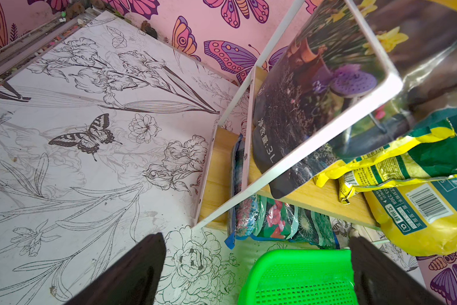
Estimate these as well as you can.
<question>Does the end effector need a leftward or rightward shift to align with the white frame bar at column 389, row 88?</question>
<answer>The white frame bar at column 389, row 88? right.</answer>
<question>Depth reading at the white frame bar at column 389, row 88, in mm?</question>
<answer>Looks like 103 millimetres.</answer>
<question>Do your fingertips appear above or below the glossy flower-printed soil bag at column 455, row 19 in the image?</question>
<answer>The fingertips appear below the glossy flower-printed soil bag at column 455, row 19 in the image.</answer>
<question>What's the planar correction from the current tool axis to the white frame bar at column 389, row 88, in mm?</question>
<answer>To line the gripper up with the white frame bar at column 389, row 88 in its own frame, it should move 69 millimetres to the right and 62 millimetres up.</answer>
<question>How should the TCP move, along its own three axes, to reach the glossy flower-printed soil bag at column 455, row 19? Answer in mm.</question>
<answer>Move the gripper 114 millimetres to the right, 92 millimetres up and 66 millimetres forward.</answer>
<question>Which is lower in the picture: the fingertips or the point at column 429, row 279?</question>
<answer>The point at column 429, row 279 is lower in the picture.</answer>
